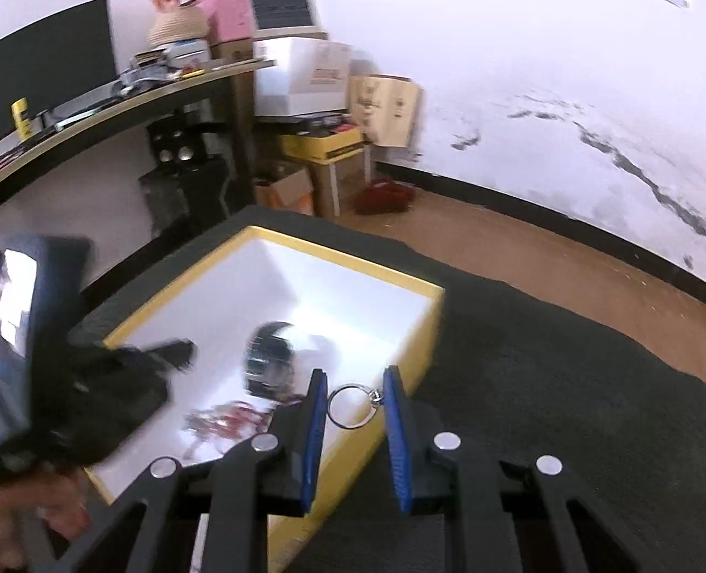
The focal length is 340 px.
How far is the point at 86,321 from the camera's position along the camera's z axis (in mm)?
437

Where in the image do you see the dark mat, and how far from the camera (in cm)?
(600, 404), 28.7 cm

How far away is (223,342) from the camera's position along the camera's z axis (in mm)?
389

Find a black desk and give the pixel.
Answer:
(91, 130)

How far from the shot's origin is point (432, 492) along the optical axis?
0.064 meters

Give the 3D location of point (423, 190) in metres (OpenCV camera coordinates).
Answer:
(0.370, -0.510, 1.696)

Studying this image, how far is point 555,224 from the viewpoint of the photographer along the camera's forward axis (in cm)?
133.5

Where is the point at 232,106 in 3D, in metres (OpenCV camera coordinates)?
(-0.359, -0.540, 0.850)

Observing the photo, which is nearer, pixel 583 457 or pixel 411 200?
pixel 583 457

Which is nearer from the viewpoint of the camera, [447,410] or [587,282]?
[447,410]

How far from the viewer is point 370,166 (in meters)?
1.516

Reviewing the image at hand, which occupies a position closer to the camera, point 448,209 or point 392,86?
point 392,86

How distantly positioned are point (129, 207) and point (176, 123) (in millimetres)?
460

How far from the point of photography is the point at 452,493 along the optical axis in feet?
0.203

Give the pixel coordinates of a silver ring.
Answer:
[352, 404]

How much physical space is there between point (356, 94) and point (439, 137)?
0.458 metres

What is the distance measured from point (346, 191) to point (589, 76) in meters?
1.212

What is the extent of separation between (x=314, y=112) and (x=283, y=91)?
0.666 feet

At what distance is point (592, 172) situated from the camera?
3.601 feet

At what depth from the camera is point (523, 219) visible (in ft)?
4.709
